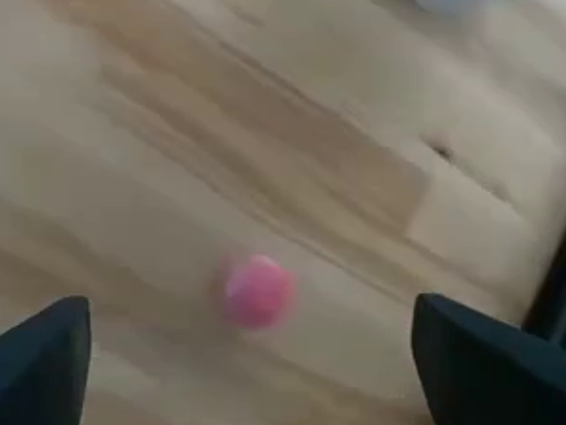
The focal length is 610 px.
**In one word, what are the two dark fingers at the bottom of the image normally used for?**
Grasping

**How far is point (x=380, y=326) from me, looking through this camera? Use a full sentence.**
Point (x=380, y=326) has a depth from the camera of 31.0 cm.

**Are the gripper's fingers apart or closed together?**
Apart

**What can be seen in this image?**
A small round pink object and a partly visible pale object rest on a wooden surface, with two dark gripper fingers and a black object at the edges.

